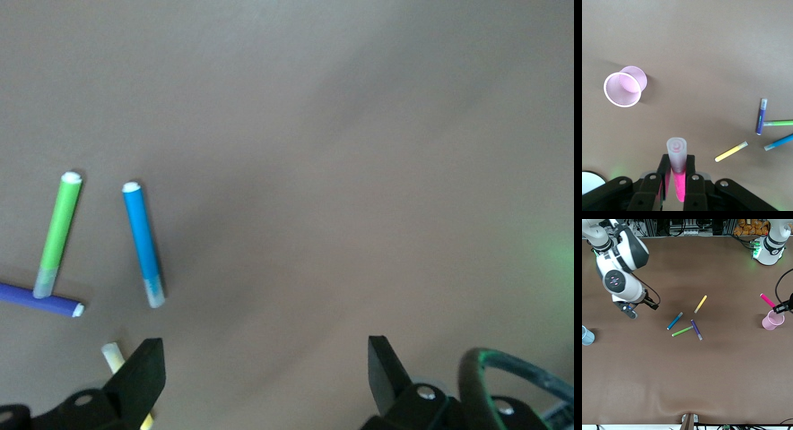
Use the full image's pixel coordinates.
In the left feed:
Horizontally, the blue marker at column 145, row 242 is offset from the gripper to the left.
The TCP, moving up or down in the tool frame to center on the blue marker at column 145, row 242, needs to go 15 millimetres up.
